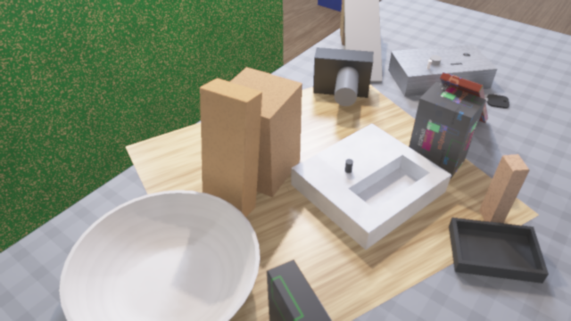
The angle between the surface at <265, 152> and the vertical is 0°.
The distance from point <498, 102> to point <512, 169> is 23 centimeters.
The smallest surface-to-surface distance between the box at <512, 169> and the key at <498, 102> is 18 centimeters.
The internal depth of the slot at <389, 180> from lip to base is 2 centimeters.
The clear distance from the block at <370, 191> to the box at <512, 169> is 4 centimeters.
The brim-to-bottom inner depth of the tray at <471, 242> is 1 centimeter.
